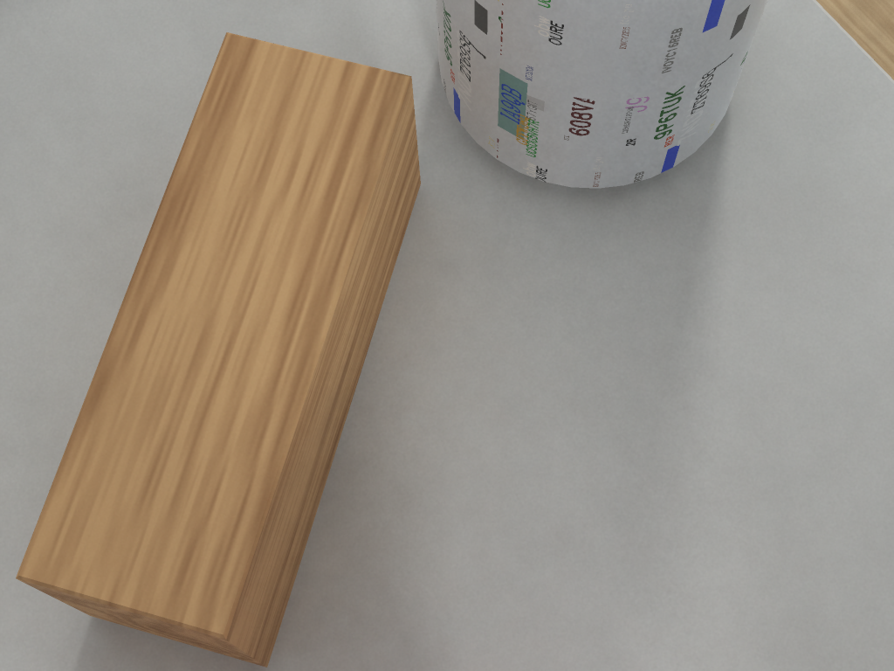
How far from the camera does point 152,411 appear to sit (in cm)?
26.1

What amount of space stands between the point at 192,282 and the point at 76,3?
0.125 metres

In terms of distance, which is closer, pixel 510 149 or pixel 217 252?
pixel 217 252

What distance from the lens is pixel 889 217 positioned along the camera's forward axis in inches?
12.98

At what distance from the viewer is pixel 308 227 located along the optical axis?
27.3 cm

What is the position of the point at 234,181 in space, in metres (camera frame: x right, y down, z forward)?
(-0.044, -0.032, 0.277)

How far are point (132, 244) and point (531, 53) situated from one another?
0.380 feet

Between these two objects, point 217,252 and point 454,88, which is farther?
point 454,88

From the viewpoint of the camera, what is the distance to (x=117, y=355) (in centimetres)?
26.5

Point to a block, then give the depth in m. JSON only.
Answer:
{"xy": [235, 354], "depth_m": 0.264}

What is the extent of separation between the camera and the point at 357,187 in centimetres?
27.6

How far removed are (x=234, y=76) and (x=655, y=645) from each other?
155 mm

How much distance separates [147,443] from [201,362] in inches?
0.75

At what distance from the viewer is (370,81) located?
0.284m

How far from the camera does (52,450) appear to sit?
0.314 m

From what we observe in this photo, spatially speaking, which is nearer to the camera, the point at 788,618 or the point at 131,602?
the point at 131,602

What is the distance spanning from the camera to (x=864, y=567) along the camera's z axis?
0.301 meters

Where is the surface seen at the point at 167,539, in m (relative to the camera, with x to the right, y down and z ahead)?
(-0.053, 0.039, 0.252)
